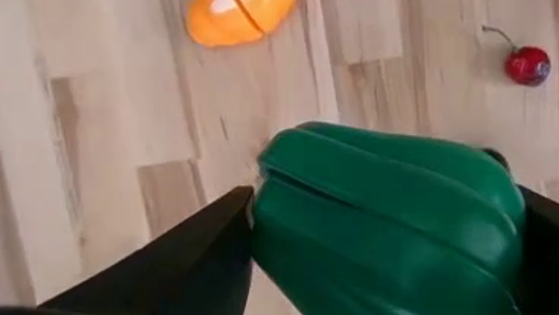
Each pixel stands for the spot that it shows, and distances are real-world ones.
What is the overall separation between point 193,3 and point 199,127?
0.076 m

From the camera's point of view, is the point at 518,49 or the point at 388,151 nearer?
the point at 388,151

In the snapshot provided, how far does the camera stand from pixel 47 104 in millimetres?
327

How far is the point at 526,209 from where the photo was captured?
0.289 ft

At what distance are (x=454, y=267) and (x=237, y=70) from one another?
240 millimetres

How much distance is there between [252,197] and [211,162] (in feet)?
0.705

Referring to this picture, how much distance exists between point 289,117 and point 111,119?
0.112 metres

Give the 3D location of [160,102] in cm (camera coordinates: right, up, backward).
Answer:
(-7.3, 3.4, -31.4)

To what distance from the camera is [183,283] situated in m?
0.070

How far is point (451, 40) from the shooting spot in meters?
0.275

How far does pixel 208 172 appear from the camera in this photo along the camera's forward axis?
318 millimetres

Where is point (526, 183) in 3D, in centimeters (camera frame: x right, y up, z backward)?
(15.0, -1.6, -28.5)

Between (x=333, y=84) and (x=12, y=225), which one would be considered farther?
(x=12, y=225)

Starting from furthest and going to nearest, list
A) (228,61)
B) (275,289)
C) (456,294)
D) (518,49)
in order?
(275,289) > (228,61) > (518,49) > (456,294)

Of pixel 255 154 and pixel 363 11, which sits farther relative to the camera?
pixel 255 154

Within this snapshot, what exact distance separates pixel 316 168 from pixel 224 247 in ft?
0.073

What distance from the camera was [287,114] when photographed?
302mm

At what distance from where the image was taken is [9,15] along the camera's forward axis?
0.319 meters

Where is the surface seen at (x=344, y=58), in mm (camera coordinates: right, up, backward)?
(39, 59, -289)

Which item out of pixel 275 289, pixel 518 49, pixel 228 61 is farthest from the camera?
pixel 275 289

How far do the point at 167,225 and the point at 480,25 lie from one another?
230mm

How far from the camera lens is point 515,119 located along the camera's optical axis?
10.95 inches

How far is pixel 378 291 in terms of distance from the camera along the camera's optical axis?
81 millimetres
